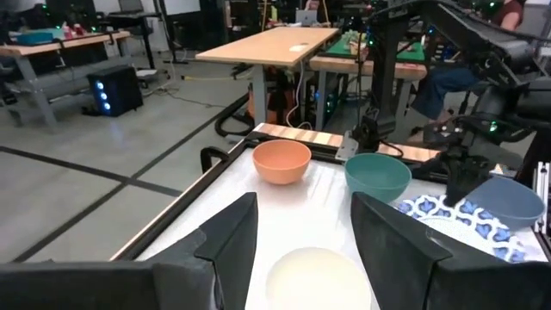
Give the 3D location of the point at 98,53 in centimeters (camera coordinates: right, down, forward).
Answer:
(-228.5, -131.7, 349.8)

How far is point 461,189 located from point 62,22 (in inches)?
168.60

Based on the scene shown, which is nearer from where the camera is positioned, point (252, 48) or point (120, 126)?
point (252, 48)

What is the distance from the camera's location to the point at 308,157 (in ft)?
2.450

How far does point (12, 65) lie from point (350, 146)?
3.840 m

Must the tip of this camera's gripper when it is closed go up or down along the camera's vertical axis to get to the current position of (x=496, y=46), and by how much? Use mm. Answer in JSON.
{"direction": "up", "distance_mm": 197}

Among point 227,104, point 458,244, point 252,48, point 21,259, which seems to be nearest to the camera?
point 458,244

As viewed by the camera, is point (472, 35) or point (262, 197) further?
point (262, 197)

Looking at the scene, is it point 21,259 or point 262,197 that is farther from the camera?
point 21,259

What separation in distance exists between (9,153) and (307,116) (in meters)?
3.011

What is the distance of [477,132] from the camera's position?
1.484 ft

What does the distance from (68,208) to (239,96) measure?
2.925 meters

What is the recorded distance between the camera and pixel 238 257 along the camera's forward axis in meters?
0.075

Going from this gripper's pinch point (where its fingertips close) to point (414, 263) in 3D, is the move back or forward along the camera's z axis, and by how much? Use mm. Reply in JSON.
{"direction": "back", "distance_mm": 45}

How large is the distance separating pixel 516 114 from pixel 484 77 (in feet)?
0.252

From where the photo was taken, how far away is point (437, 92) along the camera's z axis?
2269 mm

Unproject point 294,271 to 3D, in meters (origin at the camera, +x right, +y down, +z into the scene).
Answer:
(0.027, 0.189, 0.460)

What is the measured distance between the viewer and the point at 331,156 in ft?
2.881

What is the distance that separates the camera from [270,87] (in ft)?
9.537

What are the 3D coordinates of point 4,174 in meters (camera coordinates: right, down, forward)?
(-2.379, 0.147, 2.394)

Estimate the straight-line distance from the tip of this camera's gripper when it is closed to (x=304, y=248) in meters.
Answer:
0.383

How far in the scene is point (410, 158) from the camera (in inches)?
33.11

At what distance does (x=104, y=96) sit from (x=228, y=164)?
10.808ft

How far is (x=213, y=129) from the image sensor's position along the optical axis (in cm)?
326.3

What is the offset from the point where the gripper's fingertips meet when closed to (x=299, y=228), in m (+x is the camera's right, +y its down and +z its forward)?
(0.036, 0.140, 0.513)

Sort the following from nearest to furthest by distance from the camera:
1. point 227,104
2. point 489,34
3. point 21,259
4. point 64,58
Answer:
point 489,34 < point 21,259 < point 64,58 < point 227,104

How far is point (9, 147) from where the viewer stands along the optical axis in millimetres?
2813
